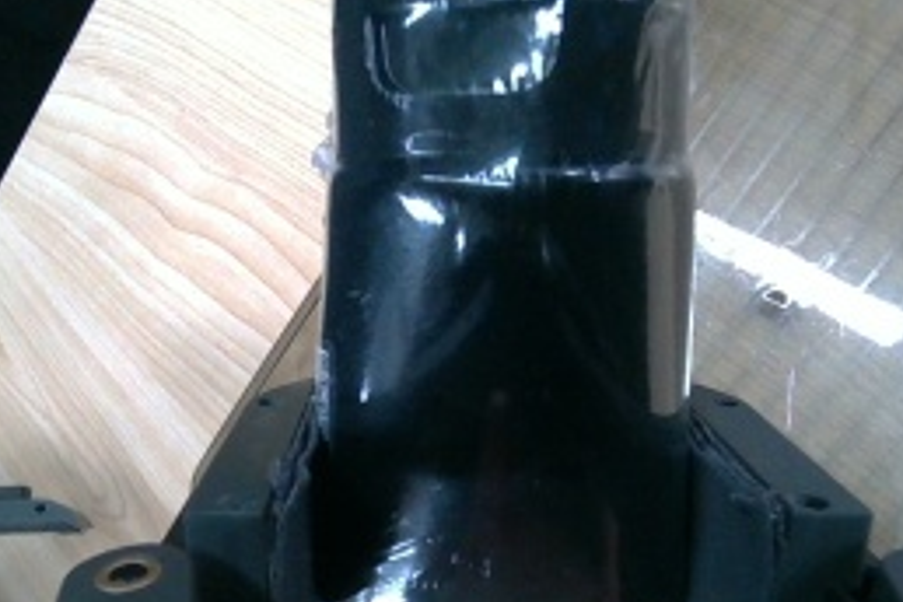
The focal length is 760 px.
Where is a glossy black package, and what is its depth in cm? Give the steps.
Location: (505, 344)
Endpoints: (320, 389), (681, 399)
Span in the image = sqrt((681 - 320)^2 + (399 - 389)^2) = 361 px
Physical span ≈ 3.9 cm
Depth = focal length * physical span / span in the image = 760 * 3.9 / 361 = 8.2 cm
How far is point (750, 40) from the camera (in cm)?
21.7
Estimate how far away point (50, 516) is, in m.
0.228
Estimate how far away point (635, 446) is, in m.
0.078
